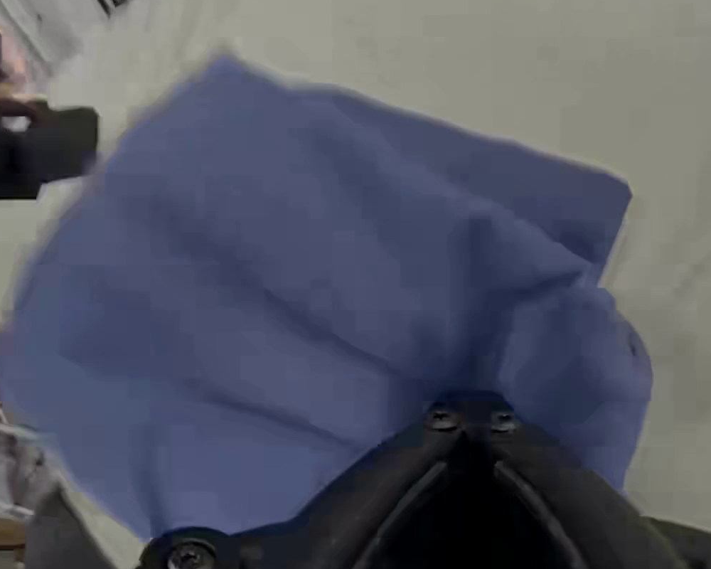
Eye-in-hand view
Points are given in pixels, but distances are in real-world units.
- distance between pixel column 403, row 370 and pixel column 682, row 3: 241 mm
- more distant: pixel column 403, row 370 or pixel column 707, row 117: Pixel column 403, row 370
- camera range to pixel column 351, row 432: 175 mm
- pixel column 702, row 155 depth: 97 mm
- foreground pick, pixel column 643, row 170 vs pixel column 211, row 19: Pixel column 643, row 170
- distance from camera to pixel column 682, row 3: 126 mm
